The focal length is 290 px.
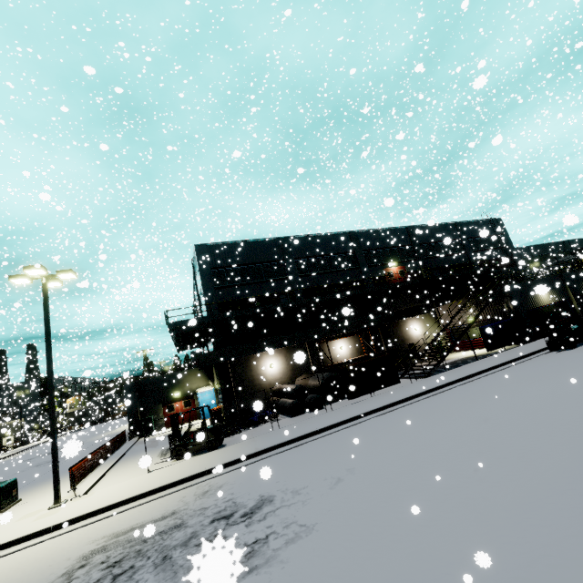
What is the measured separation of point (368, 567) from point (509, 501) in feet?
10.0

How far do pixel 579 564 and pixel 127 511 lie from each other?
11925 millimetres

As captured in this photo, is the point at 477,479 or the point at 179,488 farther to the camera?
the point at 179,488

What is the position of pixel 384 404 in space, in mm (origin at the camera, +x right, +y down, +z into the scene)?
(4712, 5723, 14711)

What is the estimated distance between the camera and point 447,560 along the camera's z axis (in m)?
4.59

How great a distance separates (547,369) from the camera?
1480cm

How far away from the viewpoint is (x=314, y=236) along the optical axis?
30141mm

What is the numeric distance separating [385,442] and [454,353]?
23673 mm

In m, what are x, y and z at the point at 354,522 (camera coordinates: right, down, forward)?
(1.34, 4.88, 6.16)

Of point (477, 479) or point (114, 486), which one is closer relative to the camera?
point (477, 479)

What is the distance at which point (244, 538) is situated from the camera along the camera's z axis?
6594 millimetres

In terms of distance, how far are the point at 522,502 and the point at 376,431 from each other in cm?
662

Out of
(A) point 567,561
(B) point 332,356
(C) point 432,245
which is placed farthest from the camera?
(C) point 432,245

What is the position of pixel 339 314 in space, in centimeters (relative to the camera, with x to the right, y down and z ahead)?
(466, 226, 2839)

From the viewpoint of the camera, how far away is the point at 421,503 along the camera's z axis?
6.25 metres

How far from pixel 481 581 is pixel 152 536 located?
7806 mm

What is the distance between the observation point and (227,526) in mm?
7312

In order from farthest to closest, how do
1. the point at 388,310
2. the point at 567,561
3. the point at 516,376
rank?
the point at 388,310 → the point at 516,376 → the point at 567,561

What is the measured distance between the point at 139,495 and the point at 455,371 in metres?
18.6

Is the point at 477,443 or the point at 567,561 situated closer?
the point at 567,561

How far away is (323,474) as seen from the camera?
898 centimetres

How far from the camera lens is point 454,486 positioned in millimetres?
6547

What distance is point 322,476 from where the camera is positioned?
8.82 m
